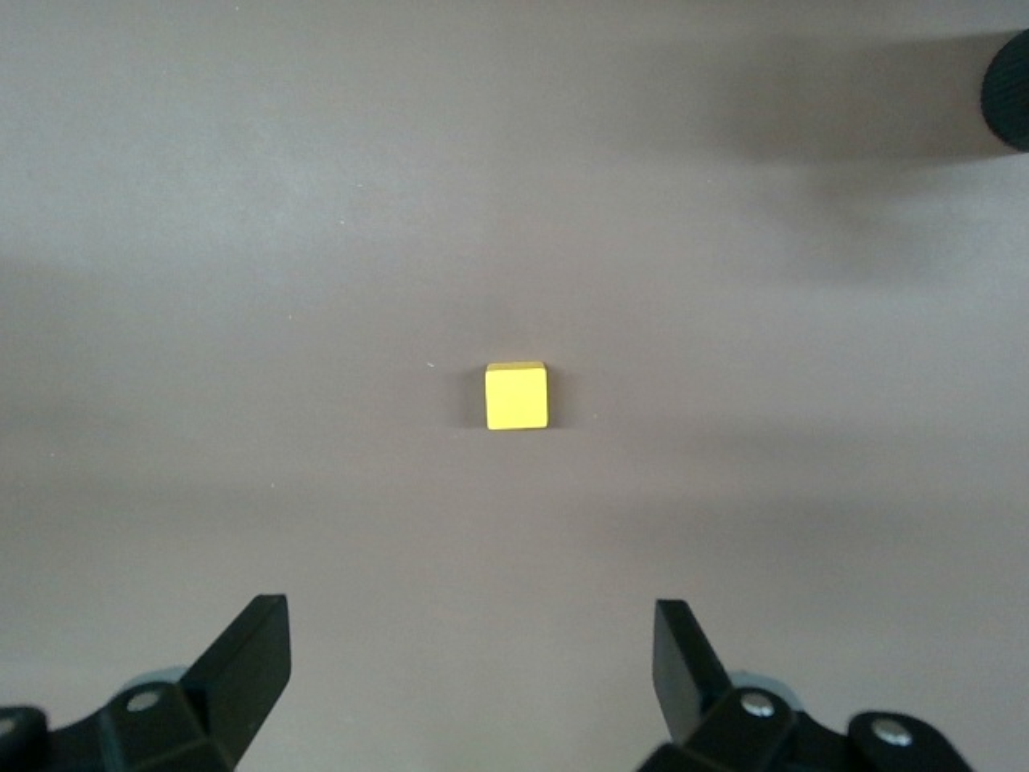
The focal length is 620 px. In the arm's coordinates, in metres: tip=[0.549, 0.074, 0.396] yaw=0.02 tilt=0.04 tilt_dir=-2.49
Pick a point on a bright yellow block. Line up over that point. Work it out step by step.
Bright yellow block: at (516, 385)
Going straight down, the gripper lands at: (515, 401)
Offset right in the image ≈ 0.001 m
Offset up in the image ≈ 0.014 m
Image right, in the arm's axes = (cos(yaw), sin(yaw)) = (cos(0.02), sin(0.02)) = (1.000, 0.020)
Image up, in the arm's axes = (-sin(yaw), cos(yaw)) = (-0.020, 1.000)
Move = offset right × image right + offset up × image up = 0.001 × (1.000, 0.020) + 0.014 × (-0.020, 1.000) = (0.001, 0.014) m
Target = tip + move = (0.549, 0.074) + (0.001, 0.014) = (0.550, 0.088) m
Distance to move = √(0.001² + 0.014²) = 0.014 m
Lined up already (within 0.02 m)? 0.014 < 0.02, so yes
